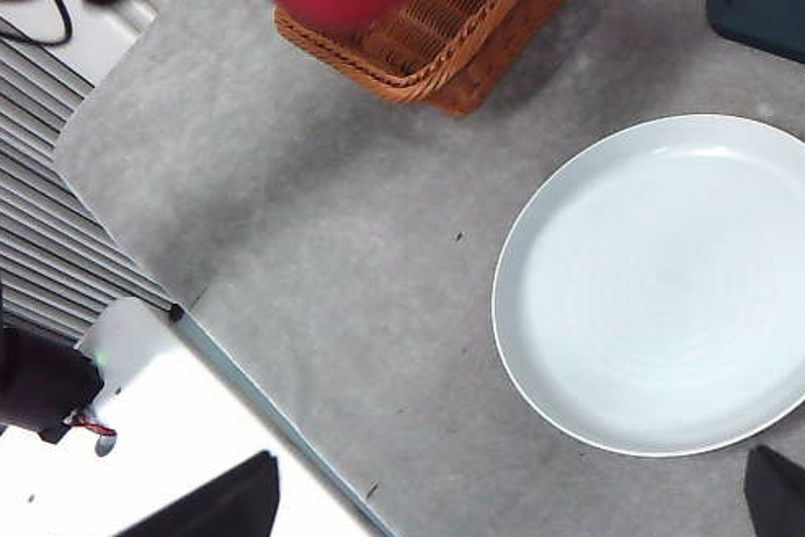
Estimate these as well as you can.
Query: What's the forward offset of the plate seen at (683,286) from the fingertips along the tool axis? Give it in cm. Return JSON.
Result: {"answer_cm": 24.4}
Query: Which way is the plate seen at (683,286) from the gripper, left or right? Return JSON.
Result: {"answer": "right"}
